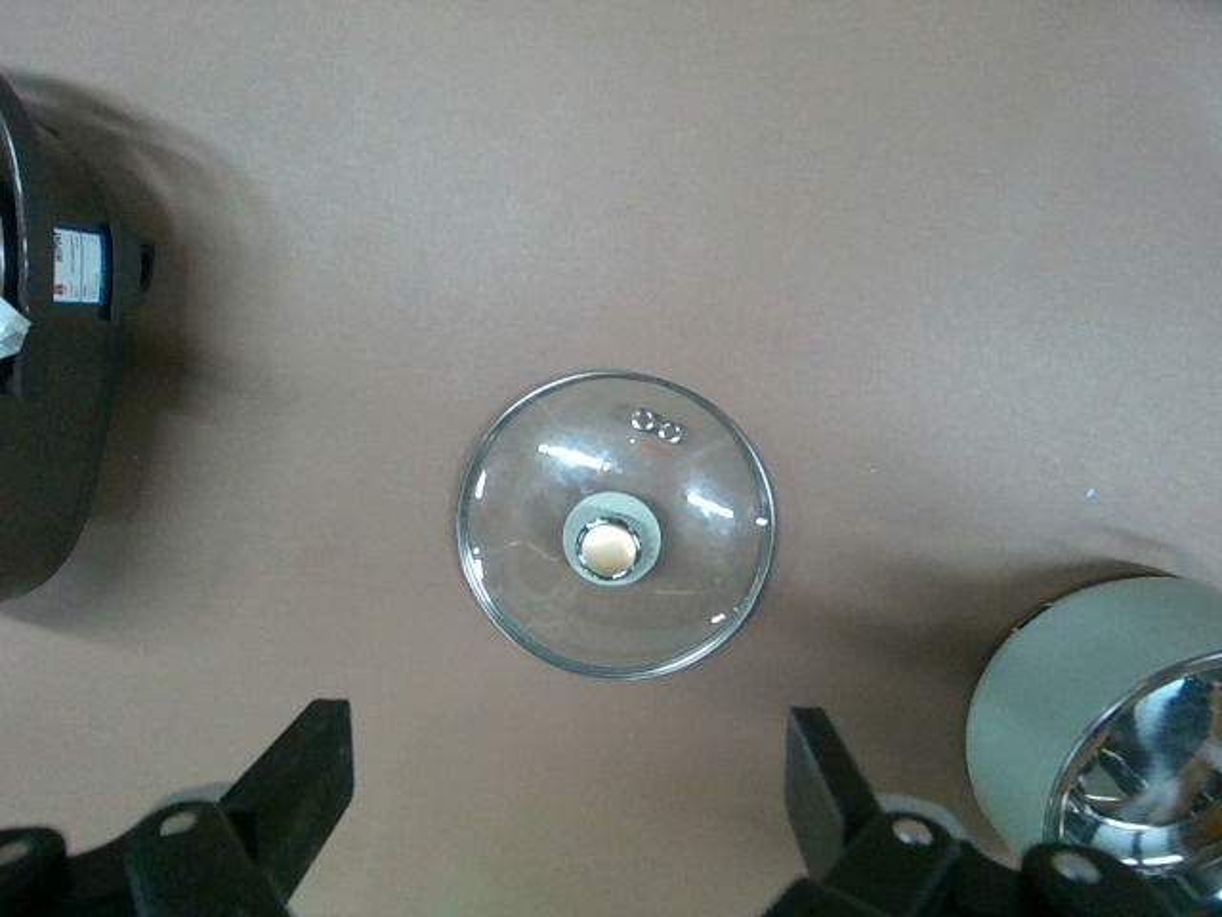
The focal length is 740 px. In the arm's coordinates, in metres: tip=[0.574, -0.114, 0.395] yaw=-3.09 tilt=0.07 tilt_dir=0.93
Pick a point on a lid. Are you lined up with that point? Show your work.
Lid: pixel (617, 516)
Where the gripper would land: (628, 472)
Gap right in the image ≈ -0.007 m
Gap up in the image ≈ -0.026 m
Image right, in the arm's axes = (cos(yaw), sin(yaw)) = (cos(-3.09), sin(-3.09)) = (-0.999, -0.052)
Image up, in the arm's axes = (-sin(yaw), cos(yaw)) = (0.052, -0.999)
Move = gap right * image right + gap up * image up = -0.007 * (-0.999, -0.052) + (-0.026) * (0.052, -0.999) = (0.006, 0.026) m
New position = tip + move = (0.574, -0.114) + (0.006, 0.026) = (0.580, -0.088) m
Distance to move = sqrt(0.006^2 + 0.026^2) = 0.027 m
Lined up (within 0.02 m)? 0.027 >= 0.02, so no
